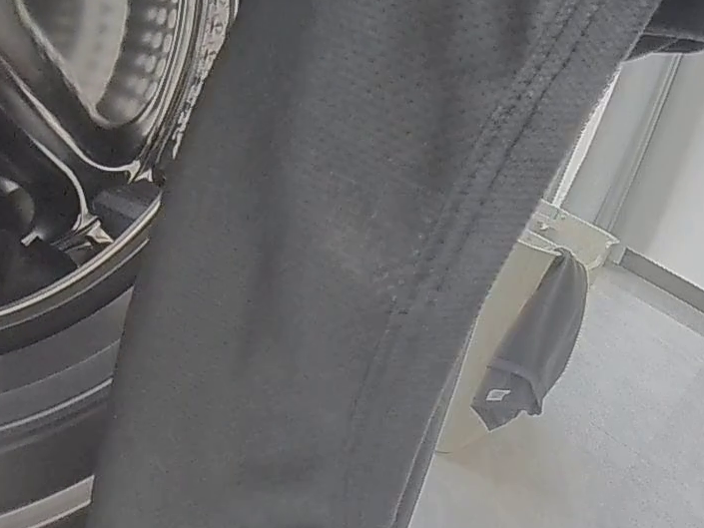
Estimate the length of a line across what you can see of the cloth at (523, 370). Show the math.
True span ≈ 24.8 cm
Opposite edges: (490, 430), (583, 267)
Span in pixels = sqrt((583 - 490)^2 + (430 - 267)^2) = 188 px
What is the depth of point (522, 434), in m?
0.88
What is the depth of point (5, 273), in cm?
30.9
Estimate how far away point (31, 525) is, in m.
0.25
